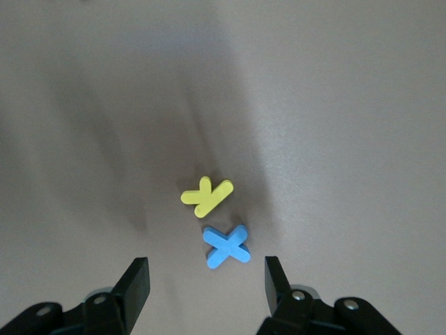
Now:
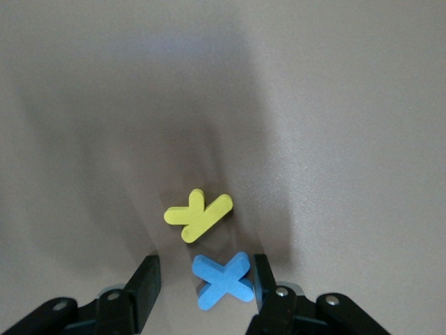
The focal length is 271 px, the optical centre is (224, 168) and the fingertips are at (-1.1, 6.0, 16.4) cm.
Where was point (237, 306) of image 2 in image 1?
[238, 266]
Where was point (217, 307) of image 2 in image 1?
[222, 266]
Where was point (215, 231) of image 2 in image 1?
[220, 208]
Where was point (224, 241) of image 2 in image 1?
[227, 216]
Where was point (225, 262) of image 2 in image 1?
[228, 232]
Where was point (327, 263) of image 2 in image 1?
[308, 231]
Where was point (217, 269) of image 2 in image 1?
[222, 237]
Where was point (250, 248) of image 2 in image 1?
[247, 221]
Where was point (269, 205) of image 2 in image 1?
[261, 187]
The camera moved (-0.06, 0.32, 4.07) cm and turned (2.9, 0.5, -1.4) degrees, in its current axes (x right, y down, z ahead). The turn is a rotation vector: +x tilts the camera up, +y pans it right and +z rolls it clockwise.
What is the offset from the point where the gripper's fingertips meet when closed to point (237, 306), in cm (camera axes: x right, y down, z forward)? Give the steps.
Same point in image 1: (238, 266)
Lens distortion: small
Without the rotation = (238, 266) rotated by (-2.9, -0.5, 1.4) degrees = (233, 282)
Parallax in y = 282 − 306 = -24 px
Pixels from centre = 282 − 168 = 114 px
Depth = (focal length × move down − pixels from centre × move ahead) / parallax = (271 × 0.32 − 114 × 4.07) / (-24) = (86.72 − 463.98) / (-24) = -377.26 / (-24) = 15.7 cm
Right of the camera = (x − centre x) × depth / focal length = (237 − 224) × 15.7 / 271 = 0.8 cm
Down from the camera = (y − centre y) × depth / focal length = (306 − 168) × 15.7 / 271 = 8.0 cm
From the fingertips = (right, down, depth) − fingertips = (0.8, 8.0, 15.7) − (-1.1, 6.0, 16.4) = (1.9, 2.0, -0.7) cm
Between the fingers? no
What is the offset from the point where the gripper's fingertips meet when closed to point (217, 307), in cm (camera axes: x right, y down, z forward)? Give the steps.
Same point in image 1: (222, 266)
Lens distortion: small
Without the rotation = (222, 266) rotated by (-2.9, -0.5, 1.4) degrees = (217, 282)
Parallax in y = 282 − 307 = -25 px
Pixels from centre = 282 − 168 = 114 px
Depth = (focal length × move down − pixels from centre × move ahead) / parallax = (271 × 0.32 − 114 × 4.07) / (-25) = (86.72 − 463.98) / (-25) = -377.26 / (-25) = 15.1 cm
Right of the camera = (x − centre x) × depth / focal length = (217 − 224) × 15.1 / 271 = -0.4 cm
Down from the camera = (y − centre y) × depth / focal length = (307 − 168) × 15.1 / 271 = 7.7 cm
From the fingertips = (right, down, depth) − fingertips = (-0.4, 7.7, 15.1) − (-1.1, 6.0, 16.4) = (0.7, 1.7, -1.3) cm
Between the fingers? maybe
